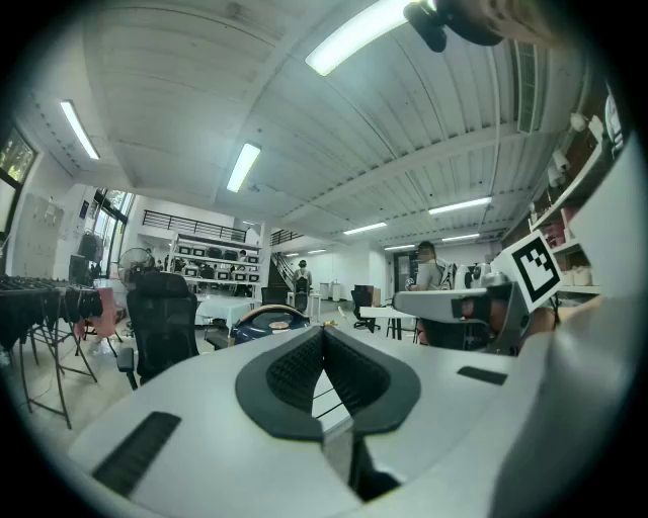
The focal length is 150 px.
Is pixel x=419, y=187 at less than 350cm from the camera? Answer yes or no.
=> yes
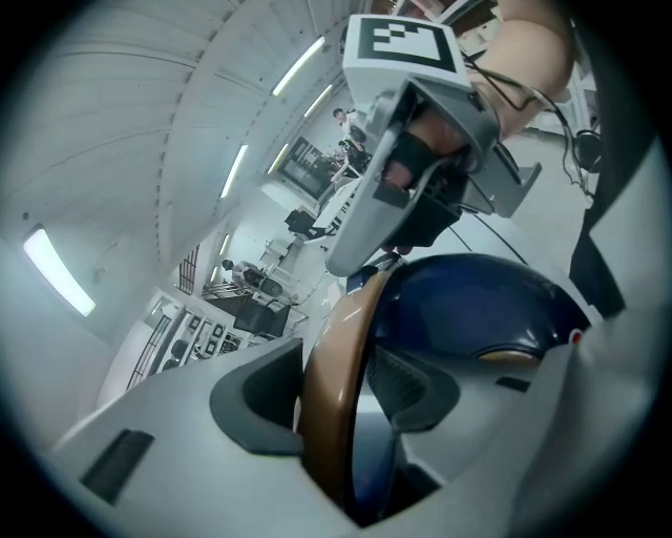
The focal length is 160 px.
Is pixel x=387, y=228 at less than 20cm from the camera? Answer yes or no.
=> yes
